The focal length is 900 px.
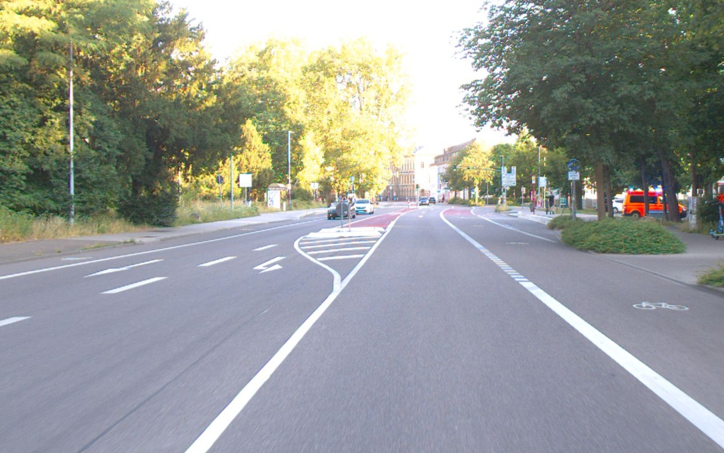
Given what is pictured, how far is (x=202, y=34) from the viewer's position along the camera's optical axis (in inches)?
1798

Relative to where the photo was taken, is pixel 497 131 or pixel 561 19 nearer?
pixel 561 19

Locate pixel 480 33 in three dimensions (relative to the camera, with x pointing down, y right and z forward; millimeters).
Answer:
(-6398, 4120, 30884)

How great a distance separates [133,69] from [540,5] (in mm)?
20374

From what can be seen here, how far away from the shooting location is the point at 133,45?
39.6 metres

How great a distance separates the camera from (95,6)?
33.9 metres

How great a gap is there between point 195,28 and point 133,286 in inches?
1266

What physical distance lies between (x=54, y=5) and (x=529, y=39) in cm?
1784

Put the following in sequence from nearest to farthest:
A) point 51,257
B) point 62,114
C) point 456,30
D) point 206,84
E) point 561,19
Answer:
point 51,257, point 561,19, point 456,30, point 62,114, point 206,84

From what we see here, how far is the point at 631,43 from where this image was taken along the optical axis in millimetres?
30027

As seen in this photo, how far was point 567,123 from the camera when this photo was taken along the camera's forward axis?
28925 millimetres

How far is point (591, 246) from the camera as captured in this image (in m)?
26.3

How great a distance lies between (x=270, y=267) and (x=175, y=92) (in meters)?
28.4

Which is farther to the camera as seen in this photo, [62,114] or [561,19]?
[62,114]

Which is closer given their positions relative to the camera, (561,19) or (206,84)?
(561,19)

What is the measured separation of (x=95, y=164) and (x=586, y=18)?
2254 centimetres

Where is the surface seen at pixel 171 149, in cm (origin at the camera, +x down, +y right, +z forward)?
(-369, -949, 4584)

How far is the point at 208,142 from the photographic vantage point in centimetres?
4283

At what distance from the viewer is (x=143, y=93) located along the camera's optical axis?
143 ft

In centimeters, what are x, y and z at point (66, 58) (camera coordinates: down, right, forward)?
(-680, -1245, 3901)

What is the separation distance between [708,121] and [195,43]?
2552 cm

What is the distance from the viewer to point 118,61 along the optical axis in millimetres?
41255

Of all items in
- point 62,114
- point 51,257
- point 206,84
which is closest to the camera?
point 51,257
